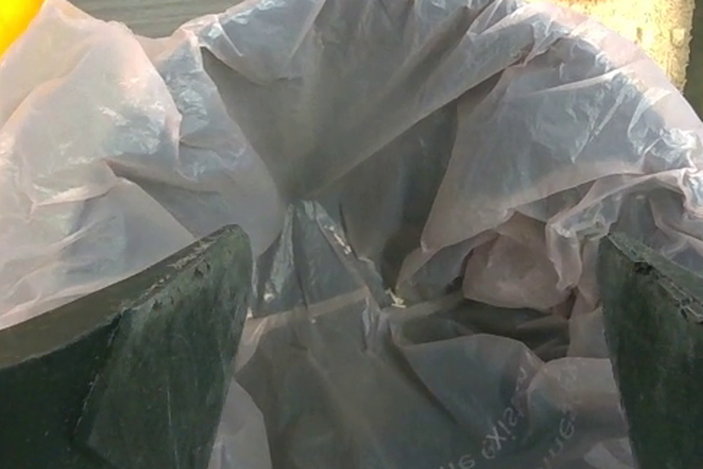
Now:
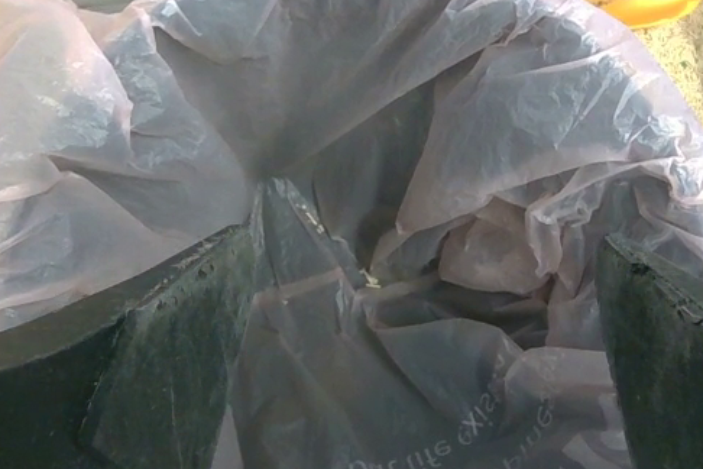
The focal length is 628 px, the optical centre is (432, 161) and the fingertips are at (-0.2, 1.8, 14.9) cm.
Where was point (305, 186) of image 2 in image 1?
[333, 208]
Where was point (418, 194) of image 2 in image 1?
[442, 211]
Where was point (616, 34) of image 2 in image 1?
[629, 53]
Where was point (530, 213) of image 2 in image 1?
[549, 226]
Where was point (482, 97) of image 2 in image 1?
[502, 115]
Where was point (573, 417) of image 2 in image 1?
[595, 427]
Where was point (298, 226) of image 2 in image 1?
[326, 247]
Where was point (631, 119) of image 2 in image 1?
[644, 133]
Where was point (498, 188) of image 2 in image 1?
[518, 203]
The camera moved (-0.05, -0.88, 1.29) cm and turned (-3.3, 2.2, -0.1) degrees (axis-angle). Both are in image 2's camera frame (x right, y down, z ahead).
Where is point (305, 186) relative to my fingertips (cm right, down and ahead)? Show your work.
In image 1: (333, 208)
Lens distortion: small
Without the rotation = (333, 208) rotated by (3.3, -2.2, 0.1) degrees = (308, 172)
Shift in y = 172 - 186 = -14 px
Pixels from centre = 172 - 161 = 11 px
Depth = (focal length × move down - pixels from centre × move ahead) / shift = (628 × (-0.88) - 11 × 1.29) / (-14) = (-552.64 - 14.19) / (-14) = -566.83 / (-14) = 40.5 cm
Right of the camera = (x - centre x) × depth / focal length = (305 - 432) × 40.5 / 628 = -8.2 cm
Down from the camera = (y - centre y) × depth / focal length = (186 - 161) × 40.5 / 628 = 1.6 cm
Offset = (right, down, depth) - fingertips = (-8.2, 1.6, 40.5) - (-0.2, 1.8, 14.9) = (-8.0, -0.2, 25.6) cm
Is that point where the fingertips would close? no
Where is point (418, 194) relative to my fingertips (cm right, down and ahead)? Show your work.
In image 1: (442, 211)
Lens distortion: small
Without the rotation = (442, 211) rotated by (3.3, -2.2, 0.1) degrees = (418, 175)
Shift in y = 175 - 194 = -19 px
Pixels from centre = 175 - 161 = 14 px
Depth = (focal length × move down - pixels from centre × move ahead) / shift = (628 × (-0.88) - 14 × 1.29) / (-19) = (-552.64 - 18.06) / (-19) = -570.7 / (-19) = 30.0 cm
Right of the camera = (x - centre x) × depth / focal length = (418 - 432) × 30.0 / 628 = -0.7 cm
Down from the camera = (y - centre y) × depth / focal length = (194 - 161) × 30.0 / 628 = 1.6 cm
Offset = (right, down, depth) - fingertips = (-0.7, 1.6, 30.0) - (-0.2, 1.8, 14.9) = (-0.5, -0.2, 15.1) cm
Is that point where the fingertips would close? no
